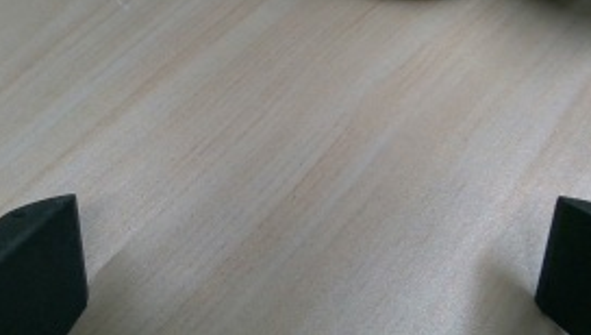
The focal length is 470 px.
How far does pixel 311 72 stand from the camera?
12.7 centimetres

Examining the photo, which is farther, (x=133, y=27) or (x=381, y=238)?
(x=133, y=27)

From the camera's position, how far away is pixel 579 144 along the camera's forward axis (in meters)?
0.120

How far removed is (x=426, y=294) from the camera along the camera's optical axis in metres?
0.101

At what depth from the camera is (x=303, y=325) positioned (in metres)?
0.096

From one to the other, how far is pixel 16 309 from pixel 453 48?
0.120m

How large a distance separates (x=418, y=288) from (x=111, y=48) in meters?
0.100

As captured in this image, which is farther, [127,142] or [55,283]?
[127,142]

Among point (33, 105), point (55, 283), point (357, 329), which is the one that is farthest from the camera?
point (33, 105)

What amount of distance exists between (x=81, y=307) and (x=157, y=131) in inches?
1.84

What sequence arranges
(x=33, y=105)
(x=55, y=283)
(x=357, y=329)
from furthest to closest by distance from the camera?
(x=33, y=105) → (x=357, y=329) → (x=55, y=283)

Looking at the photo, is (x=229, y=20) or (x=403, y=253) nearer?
(x=403, y=253)

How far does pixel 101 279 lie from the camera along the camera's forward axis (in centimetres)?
9.9

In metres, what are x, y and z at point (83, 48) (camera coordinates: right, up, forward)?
(-0.059, 0.033, 0.128)

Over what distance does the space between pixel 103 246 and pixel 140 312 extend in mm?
17

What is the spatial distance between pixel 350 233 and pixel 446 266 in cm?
2.2

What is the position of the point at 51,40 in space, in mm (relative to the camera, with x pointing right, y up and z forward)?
(-68, 36, 129)

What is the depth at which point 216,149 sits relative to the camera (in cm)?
11.5

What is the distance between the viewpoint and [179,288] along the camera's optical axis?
9.9 cm

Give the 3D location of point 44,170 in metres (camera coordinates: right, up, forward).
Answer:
(-0.060, -0.001, 0.110)

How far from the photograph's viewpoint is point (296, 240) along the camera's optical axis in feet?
0.344

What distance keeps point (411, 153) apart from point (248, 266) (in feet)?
0.158

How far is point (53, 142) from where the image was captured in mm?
114
